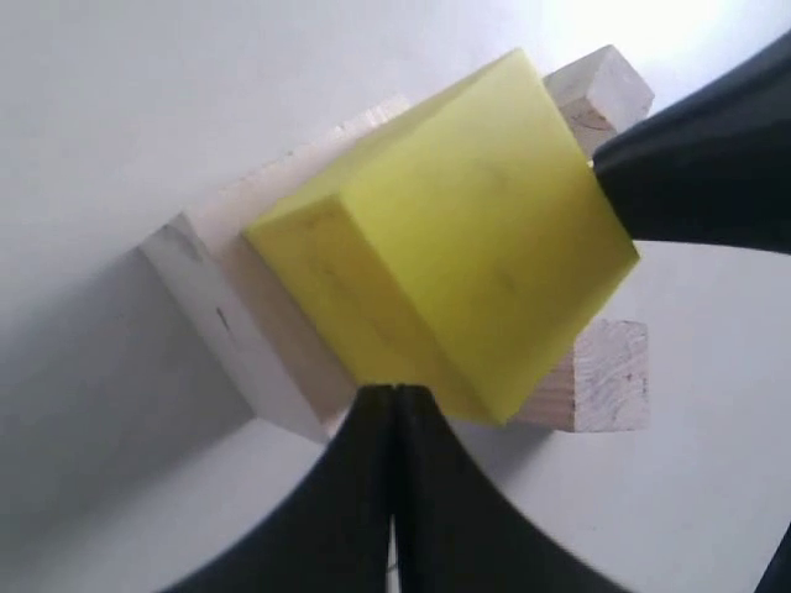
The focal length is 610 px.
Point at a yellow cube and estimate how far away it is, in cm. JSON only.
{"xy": [451, 252], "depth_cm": 12.3}
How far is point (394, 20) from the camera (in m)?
0.290
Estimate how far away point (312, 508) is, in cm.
7.4
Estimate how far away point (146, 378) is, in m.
0.220
